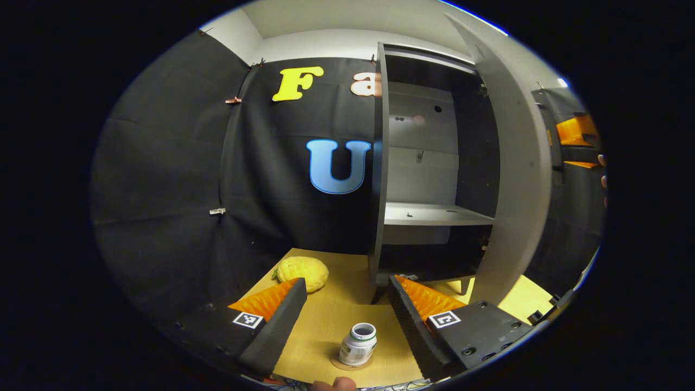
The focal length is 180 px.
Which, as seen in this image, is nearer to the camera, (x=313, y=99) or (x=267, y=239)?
(x=313, y=99)

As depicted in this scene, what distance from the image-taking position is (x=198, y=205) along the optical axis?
0.606 metres

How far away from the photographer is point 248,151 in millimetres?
808

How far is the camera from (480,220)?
36.7 centimetres

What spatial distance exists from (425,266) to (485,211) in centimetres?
28.2

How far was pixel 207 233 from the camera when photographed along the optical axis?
0.657 m

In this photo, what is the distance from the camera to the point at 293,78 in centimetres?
76.2

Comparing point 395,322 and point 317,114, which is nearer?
point 395,322

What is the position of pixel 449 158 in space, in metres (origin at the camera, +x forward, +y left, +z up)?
(0.620, -0.435, 0.185)

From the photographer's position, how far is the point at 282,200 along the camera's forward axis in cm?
85.1

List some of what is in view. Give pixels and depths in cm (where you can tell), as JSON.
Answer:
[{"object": "small white bottle", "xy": [358, 345]}, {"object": "dark cabinet", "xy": [380, 163], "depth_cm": 40.3}, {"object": "round coaster", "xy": [342, 366]}]

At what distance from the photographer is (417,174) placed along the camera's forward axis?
642mm

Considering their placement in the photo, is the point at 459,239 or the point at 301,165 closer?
the point at 459,239

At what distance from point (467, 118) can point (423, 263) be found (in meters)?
0.646

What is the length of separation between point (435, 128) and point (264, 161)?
0.841 m

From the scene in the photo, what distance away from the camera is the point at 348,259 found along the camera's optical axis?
31.07 inches

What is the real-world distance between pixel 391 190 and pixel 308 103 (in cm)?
66.8

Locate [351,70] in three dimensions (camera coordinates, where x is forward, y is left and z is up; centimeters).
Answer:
(77.8, -3.2, 86.5)
